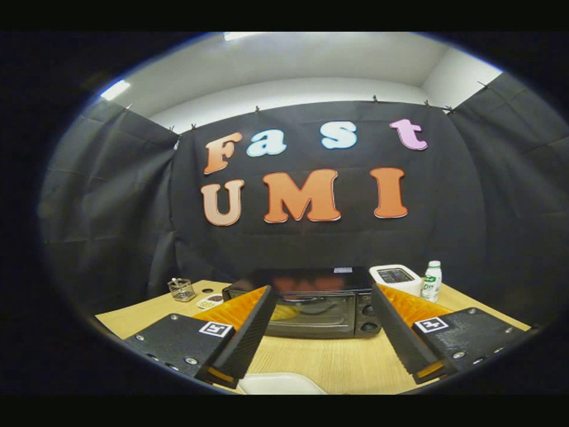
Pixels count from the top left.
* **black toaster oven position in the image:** (x=309, y=302)
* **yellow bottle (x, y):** Yellow bottle not found
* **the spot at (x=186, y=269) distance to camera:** 1.111 m
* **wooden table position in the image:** (x=327, y=358)
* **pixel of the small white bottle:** (x=432, y=281)
